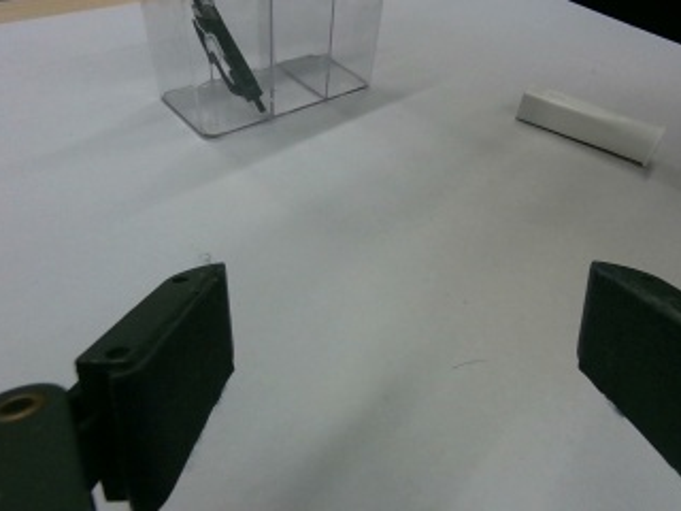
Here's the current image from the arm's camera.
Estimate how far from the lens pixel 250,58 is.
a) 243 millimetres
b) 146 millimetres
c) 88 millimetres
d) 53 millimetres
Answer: a
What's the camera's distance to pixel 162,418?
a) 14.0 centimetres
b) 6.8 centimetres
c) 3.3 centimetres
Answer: b
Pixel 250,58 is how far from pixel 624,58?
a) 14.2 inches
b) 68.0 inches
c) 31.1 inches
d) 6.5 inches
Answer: a
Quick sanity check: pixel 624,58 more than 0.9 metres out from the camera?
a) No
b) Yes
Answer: a
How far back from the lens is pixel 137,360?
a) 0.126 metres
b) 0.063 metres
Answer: b
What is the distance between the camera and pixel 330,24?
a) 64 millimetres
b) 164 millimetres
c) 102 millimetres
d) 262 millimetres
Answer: d
